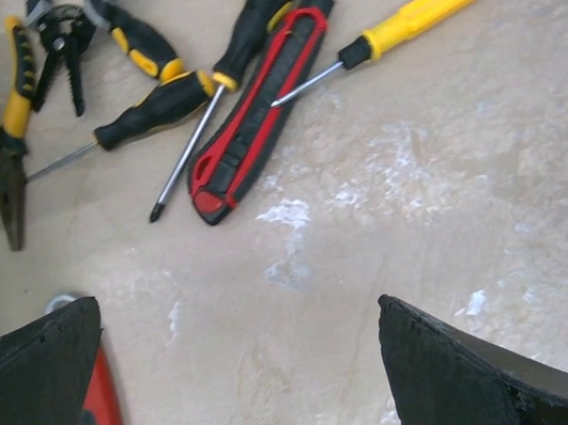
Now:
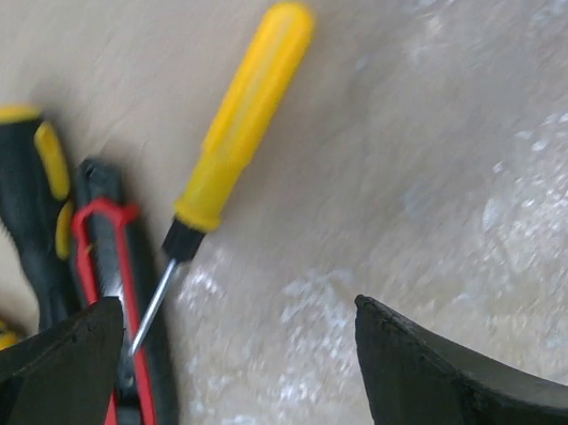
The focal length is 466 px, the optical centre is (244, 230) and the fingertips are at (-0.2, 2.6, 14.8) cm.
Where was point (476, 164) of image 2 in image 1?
[525, 104]
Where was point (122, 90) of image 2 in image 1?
out of view
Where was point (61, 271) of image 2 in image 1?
[261, 37]
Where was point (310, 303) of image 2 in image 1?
[392, 141]
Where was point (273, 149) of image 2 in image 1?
[424, 42]
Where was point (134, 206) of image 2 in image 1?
[327, 26]
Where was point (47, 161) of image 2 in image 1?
out of view
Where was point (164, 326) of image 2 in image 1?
[289, 113]
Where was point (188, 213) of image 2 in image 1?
[372, 36]
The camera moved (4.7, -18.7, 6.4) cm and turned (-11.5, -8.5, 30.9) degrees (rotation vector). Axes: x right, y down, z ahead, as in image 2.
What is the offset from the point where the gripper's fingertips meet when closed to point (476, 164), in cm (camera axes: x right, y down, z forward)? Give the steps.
Same point in image 1: (525, 104)
Lens distortion: small
Corrected for the turn = (525, 104) rotated by (11.5, 8.5, -30.9) degrees = (506, -201)
Shift in y = -201 − 164 = -365 px
Pixels from centre = -201 − 230 = -431 px
Depth = (focal length × move down − pixels from centre × move ahead) ÷ shift = (466 × (-18.7) − (-431) × 6.4) ÷ (-365) = (-8714.2 − (-2758.4)) ÷ (-365) = -5955.8 ÷ (-365) = 16.3 cm
Right of the camera = (x − centre x) × depth ÷ focal length = (476 − 244) × 16.3 ÷ 466 = 8.1 cm
Down from the camera = (y − centre y) × depth ÷ focal length = (164 − 230) × 16.3 ÷ 466 = -2.3 cm
From the fingertips = (right, down, depth) − fingertips = (8.1, -2.3, 16.3) − (-0.2, 2.6, 14.8) = (8.3, -4.9, 1.5) cm
Is that point where the fingertips would close? no
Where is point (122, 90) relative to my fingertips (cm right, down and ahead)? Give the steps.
Same point in image 1: out of view, so can't triangulate
Depth ≈ 18.1 cm
Right of the camera = (x − centre x) × depth ÷ focal length = (122 − 244) × 18.1 ÷ 466 = -4.7 cm
Down from the camera = (y − centre y) × depth ÷ focal length = (90 − 230) × 18.1 ÷ 466 = -5.4 cm
From the fingertips = (right, down, depth) − fingertips = (-4.7, -5.4, 18.1) − (-0.2, 2.6, 14.8) = (-4.5, -8.0, 3.3) cm
Is that point where the fingertips would close? no
